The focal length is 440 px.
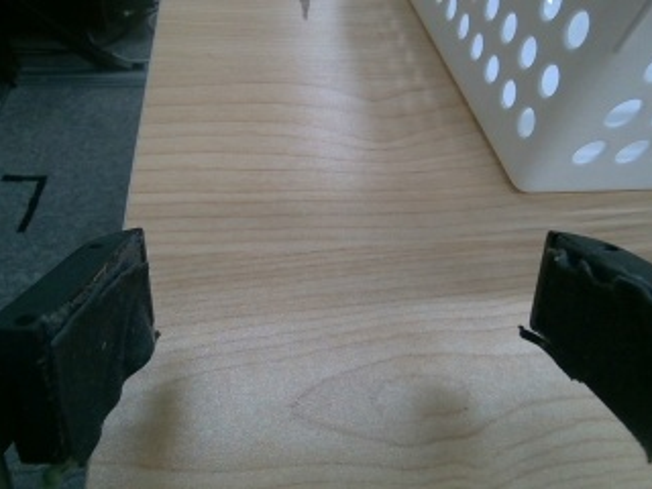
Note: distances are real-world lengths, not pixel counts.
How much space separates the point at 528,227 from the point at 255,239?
8.9 cm

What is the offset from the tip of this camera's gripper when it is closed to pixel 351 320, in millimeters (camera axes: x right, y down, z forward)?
(5, 13, 7)

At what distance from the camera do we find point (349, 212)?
0.473 feet

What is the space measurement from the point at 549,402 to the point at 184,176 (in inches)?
4.90

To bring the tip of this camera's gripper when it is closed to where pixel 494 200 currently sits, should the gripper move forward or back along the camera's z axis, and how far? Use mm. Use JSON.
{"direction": "forward", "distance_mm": 41}

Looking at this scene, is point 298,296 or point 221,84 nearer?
point 298,296

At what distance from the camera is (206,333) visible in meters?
0.114

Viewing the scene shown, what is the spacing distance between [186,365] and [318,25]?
0.175m

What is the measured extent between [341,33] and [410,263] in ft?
0.433

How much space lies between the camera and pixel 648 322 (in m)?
0.070

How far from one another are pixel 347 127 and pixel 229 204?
0.192 feet

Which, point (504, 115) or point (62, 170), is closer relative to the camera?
point (504, 115)

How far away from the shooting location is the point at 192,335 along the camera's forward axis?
0.369 feet

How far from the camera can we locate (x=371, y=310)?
0.124m

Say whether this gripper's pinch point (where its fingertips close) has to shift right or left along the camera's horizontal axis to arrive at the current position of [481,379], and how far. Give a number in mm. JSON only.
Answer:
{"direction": "right", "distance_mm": 38}

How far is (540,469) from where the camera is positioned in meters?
0.104

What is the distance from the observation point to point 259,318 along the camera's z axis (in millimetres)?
118

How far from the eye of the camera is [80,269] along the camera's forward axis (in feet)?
0.230

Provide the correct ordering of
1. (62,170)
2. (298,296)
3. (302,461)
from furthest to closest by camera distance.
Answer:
1. (62,170)
2. (298,296)
3. (302,461)

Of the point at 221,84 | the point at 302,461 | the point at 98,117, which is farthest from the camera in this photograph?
the point at 98,117

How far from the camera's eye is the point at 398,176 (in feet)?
0.515

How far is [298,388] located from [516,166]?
105 millimetres

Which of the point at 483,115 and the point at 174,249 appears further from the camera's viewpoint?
the point at 483,115

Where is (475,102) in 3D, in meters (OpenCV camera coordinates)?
(0.058, -0.055, 0.176)

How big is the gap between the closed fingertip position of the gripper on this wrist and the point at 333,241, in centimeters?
2.4

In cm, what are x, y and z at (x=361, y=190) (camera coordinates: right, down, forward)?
(1.2, -1.8, 15.1)

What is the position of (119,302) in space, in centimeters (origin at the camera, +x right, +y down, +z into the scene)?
(-3.6, 1.0, 7.5)
